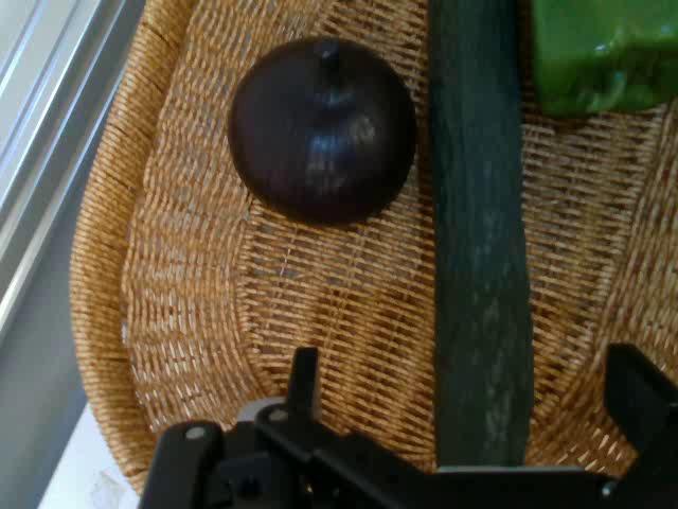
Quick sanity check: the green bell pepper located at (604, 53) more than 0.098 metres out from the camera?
yes
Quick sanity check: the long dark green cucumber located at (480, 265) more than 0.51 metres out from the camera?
no
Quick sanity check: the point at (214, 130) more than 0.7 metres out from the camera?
no
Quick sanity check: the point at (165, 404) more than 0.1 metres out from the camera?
yes
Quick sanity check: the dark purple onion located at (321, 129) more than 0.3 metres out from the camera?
no
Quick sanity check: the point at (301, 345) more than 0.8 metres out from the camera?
no
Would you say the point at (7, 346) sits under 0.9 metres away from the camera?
yes
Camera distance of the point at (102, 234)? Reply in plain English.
The distance between the lens and the point at (102, 234) is 0.282 metres.
